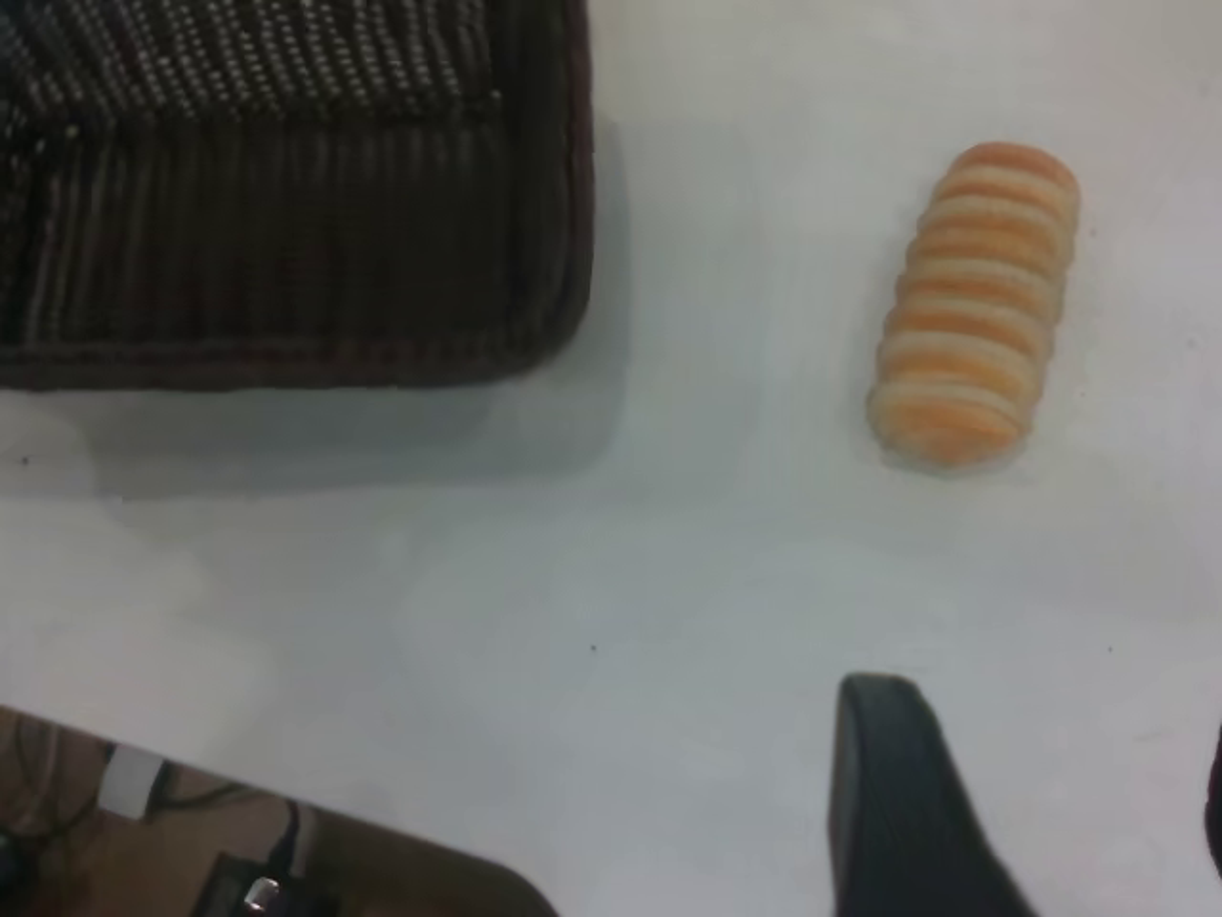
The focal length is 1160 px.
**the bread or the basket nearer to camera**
The bread.

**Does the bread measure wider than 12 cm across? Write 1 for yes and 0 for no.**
0

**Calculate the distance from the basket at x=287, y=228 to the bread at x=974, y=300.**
Approximately 30.5 cm.

